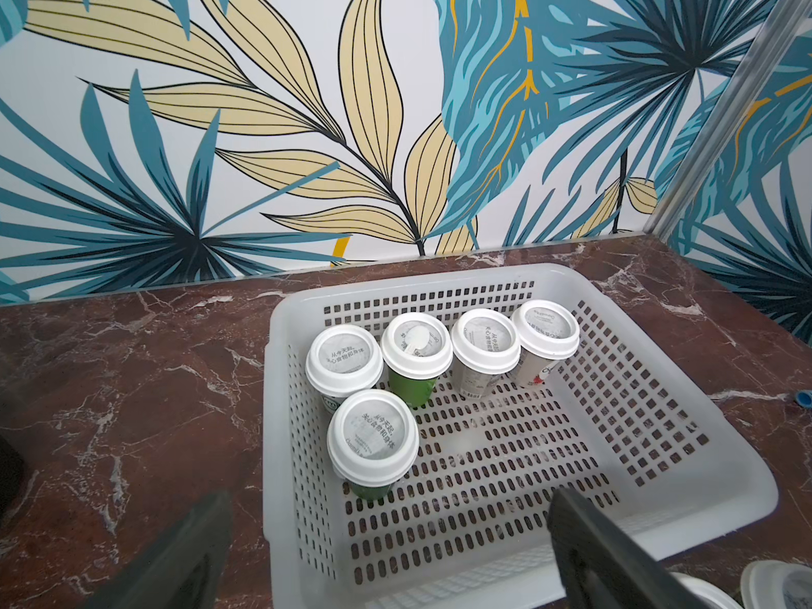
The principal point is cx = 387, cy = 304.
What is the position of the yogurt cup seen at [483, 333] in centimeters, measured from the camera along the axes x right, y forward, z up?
(10.0, 36.5, -2.6)

